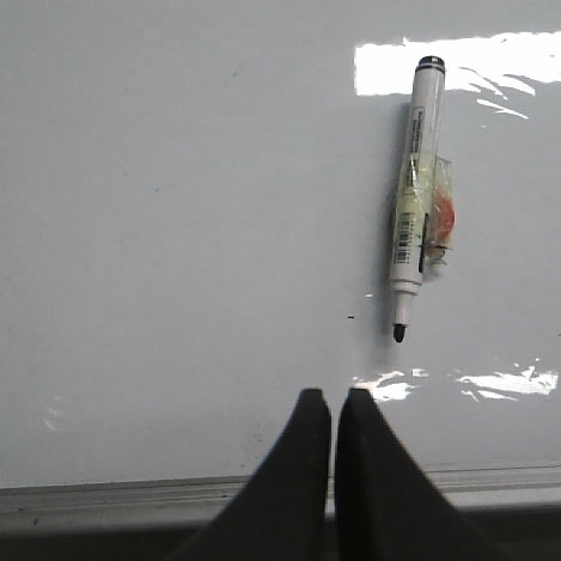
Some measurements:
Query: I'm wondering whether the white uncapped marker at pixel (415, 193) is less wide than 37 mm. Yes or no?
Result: Yes
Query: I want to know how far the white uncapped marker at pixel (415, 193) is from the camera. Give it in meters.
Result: Approx. 0.263 m
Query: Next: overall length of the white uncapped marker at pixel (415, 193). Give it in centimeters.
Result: Approx. 13.2 cm
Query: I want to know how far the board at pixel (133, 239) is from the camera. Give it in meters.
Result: Approx. 0.277 m
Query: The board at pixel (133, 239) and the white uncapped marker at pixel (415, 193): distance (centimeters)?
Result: Approx. 13.3 cm
